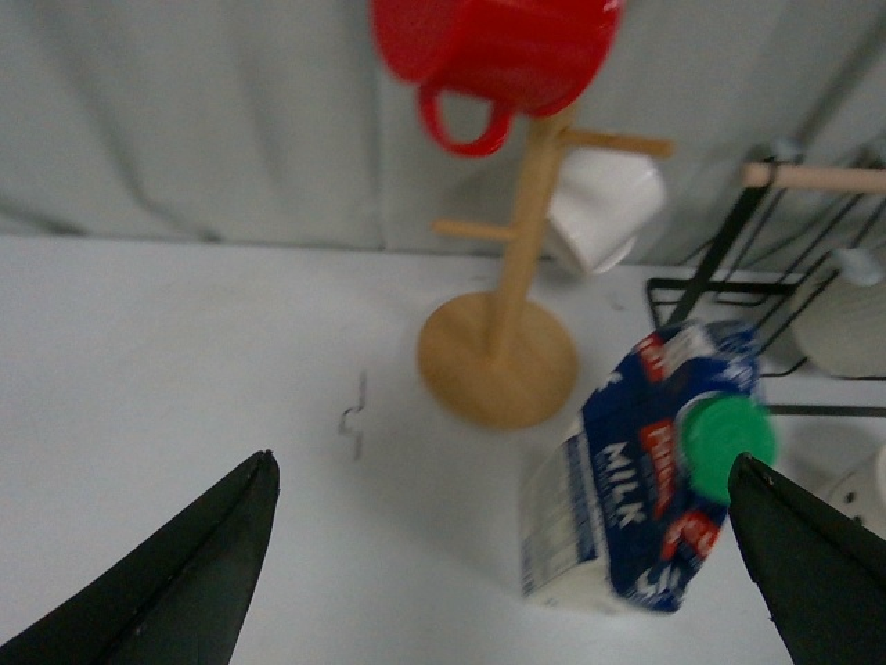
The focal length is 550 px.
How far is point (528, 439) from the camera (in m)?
0.40
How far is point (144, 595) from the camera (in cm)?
6.5
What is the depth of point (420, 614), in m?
0.33
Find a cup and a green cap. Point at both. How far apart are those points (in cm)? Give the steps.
Cup: pixel (528, 56), depth ~ 19.7 cm
Green cap: pixel (724, 428), depth ~ 18.3 cm
Offset in the image plane ~ 14.6 cm
Depth offset = 19.7 - 18.3 = 1.4 cm
Distance = sqrt(offset in the image plane**2 + depth offset**2) = sqrt(14.6**2 + 1.4**2) = 14.7 cm
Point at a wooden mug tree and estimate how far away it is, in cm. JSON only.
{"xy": [496, 359], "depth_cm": 41.6}
